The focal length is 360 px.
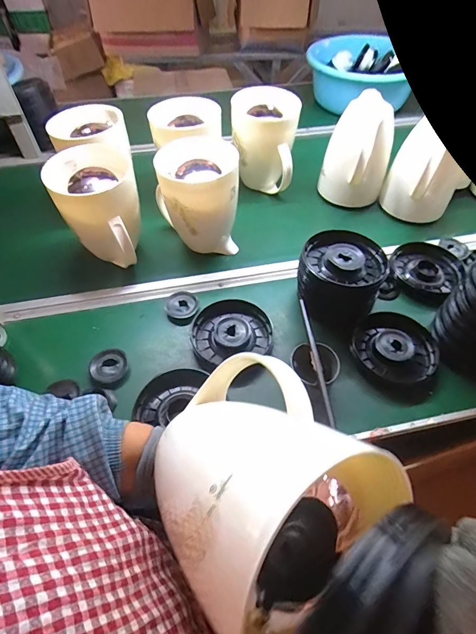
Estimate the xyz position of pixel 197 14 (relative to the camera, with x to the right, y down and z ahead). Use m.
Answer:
(-0.233, -1.719, 2.042)

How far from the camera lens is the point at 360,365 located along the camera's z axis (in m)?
0.605

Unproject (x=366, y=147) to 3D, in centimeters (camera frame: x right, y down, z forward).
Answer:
(25.4, -33.5, 70.9)

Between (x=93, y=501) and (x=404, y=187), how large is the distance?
2.619 feet

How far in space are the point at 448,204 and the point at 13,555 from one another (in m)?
0.934

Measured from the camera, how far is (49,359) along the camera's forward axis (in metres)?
0.597

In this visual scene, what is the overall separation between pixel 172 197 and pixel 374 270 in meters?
0.366

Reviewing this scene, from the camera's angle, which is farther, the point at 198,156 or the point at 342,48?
the point at 342,48

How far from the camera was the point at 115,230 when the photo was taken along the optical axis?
61.9 centimetres

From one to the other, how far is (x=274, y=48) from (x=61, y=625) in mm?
2712

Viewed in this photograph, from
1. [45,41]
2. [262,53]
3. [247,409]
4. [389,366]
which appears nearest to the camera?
[247,409]

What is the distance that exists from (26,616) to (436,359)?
1.956 feet

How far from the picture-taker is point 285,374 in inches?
12.14

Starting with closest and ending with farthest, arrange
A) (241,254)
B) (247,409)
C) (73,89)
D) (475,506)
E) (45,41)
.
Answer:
(247,409)
(241,254)
(475,506)
(45,41)
(73,89)

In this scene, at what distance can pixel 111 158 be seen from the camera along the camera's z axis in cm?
67.9

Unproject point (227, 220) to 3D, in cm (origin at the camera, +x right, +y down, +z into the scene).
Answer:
(-2.1, -18.6, 69.0)

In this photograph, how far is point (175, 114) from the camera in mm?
720

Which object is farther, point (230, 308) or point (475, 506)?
point (475, 506)

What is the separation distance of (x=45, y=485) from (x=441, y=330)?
0.611 meters

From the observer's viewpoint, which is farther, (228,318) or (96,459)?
(228,318)

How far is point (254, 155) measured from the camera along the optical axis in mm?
794

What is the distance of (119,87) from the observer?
6.033 ft

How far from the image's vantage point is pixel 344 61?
1104mm
